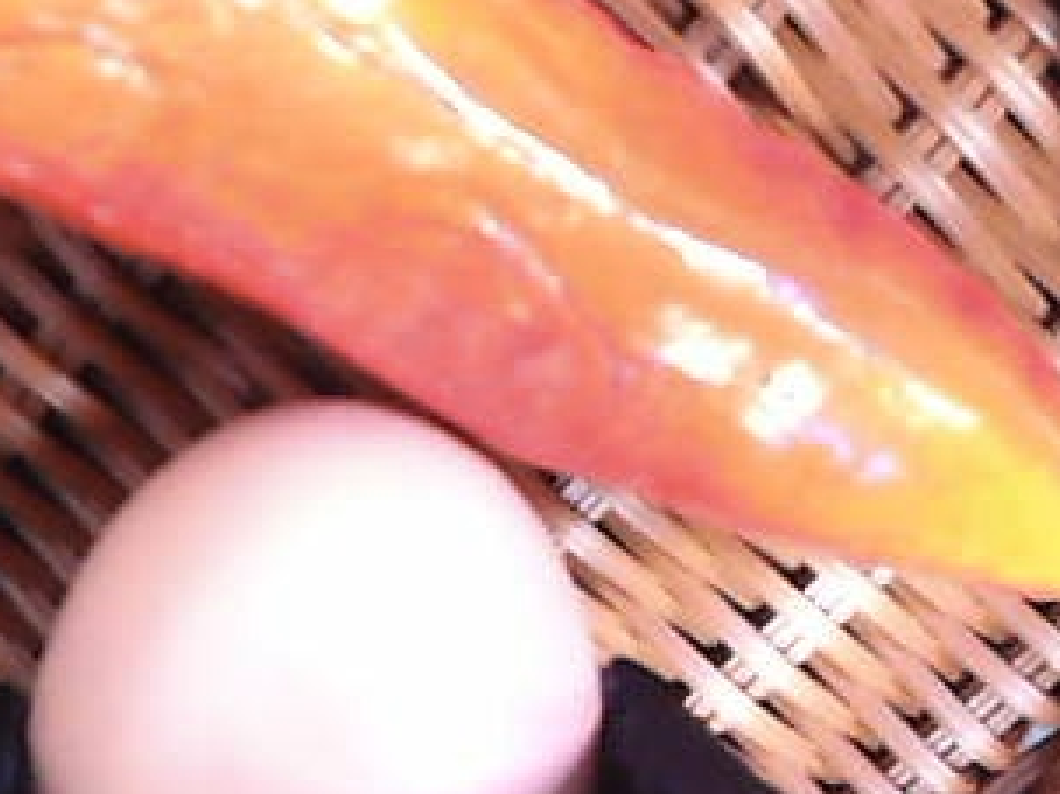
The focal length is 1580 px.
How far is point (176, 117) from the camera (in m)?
0.100
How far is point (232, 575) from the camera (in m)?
0.098
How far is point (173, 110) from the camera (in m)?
0.099
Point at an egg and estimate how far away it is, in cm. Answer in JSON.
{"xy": [316, 697], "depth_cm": 9.4}
